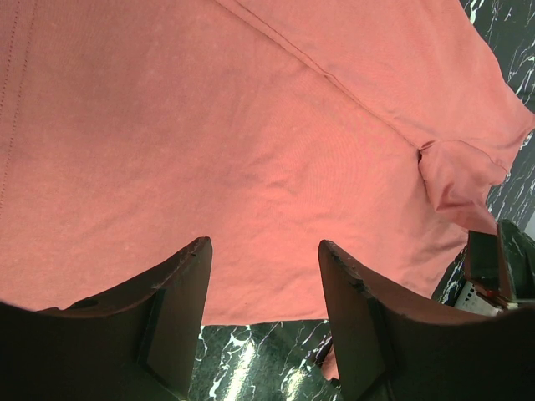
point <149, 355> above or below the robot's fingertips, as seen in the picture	below
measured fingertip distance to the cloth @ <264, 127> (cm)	12.4
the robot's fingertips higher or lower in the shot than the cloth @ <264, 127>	lower
